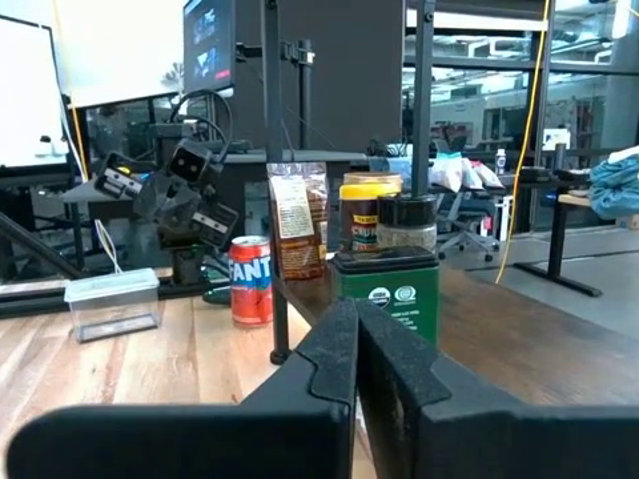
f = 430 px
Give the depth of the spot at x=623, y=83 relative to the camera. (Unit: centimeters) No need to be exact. Depth: 460 cm.
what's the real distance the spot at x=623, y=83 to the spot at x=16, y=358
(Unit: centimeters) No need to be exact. Somewhere around 575 cm.
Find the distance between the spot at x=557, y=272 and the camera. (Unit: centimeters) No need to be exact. 314 cm.
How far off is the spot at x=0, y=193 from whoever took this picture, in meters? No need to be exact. The depth is 3.18 m.
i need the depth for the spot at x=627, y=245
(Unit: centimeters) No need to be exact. It's 387 cm away.
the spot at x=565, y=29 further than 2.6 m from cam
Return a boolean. True
